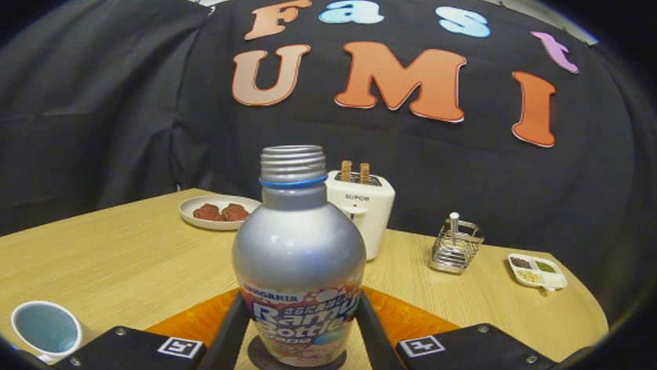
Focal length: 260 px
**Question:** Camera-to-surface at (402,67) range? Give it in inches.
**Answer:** 26.7 inches

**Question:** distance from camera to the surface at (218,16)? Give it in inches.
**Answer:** 30.6 inches

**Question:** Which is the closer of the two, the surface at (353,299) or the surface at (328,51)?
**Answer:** the surface at (353,299)

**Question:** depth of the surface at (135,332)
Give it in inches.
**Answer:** 2.5 inches

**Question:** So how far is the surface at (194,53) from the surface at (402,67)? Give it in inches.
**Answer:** 30.7 inches

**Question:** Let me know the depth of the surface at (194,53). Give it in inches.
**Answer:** 31.5 inches

